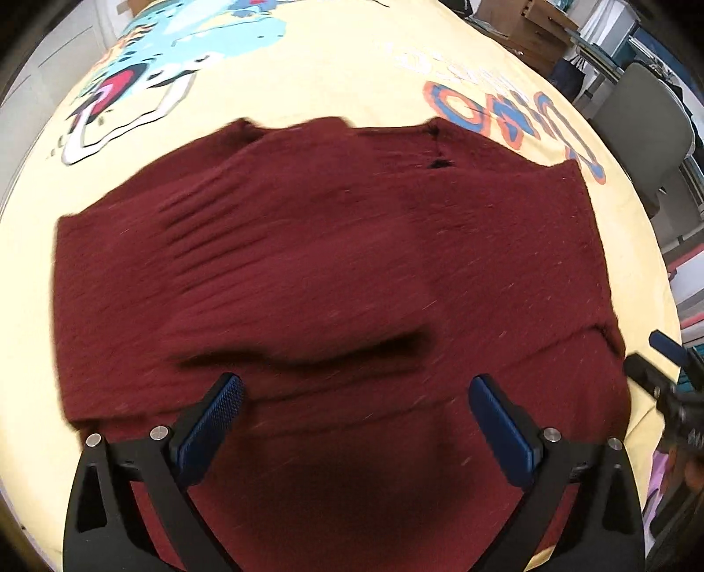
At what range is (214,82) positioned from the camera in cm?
21.0

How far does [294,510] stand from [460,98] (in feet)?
1.330

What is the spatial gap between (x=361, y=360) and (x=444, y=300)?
62mm

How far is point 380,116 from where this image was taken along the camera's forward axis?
0.677ft

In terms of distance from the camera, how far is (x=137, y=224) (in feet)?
0.453

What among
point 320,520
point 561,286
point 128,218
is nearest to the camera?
point 320,520

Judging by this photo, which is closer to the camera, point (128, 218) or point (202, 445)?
point (202, 445)

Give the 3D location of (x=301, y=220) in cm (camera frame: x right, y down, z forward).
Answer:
(-2.8, -4.1, 14.0)

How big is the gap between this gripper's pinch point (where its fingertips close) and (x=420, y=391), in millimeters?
42

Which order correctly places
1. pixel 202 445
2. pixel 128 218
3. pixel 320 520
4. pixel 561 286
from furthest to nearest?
pixel 561 286 → pixel 128 218 → pixel 320 520 → pixel 202 445

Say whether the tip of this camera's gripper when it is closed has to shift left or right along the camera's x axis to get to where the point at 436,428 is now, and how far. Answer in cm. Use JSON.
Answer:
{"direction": "right", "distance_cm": 4.6}

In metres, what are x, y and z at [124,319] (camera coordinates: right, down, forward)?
(-0.144, 0.015, 0.124)

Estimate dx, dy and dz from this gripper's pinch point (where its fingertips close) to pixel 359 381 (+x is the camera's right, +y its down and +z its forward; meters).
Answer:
(0.003, 0.009, 0.005)

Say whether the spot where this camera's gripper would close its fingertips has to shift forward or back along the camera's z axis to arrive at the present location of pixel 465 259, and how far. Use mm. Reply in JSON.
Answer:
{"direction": "forward", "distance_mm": 34}

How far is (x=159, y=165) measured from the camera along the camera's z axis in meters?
0.145

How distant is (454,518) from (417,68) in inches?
18.08

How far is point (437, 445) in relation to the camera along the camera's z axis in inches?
5.19

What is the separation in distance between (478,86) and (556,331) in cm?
33.8

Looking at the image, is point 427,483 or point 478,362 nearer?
point 427,483

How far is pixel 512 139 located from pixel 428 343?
0.846ft

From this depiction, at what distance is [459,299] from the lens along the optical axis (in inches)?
6.18

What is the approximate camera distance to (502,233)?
0.175 m

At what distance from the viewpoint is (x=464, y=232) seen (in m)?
0.170

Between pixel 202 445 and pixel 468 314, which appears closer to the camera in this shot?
pixel 202 445

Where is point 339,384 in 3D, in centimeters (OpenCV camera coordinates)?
(-0.8, 4.5, 13.3)

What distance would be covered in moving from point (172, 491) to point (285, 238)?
12.5 cm

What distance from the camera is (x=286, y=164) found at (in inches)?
5.72
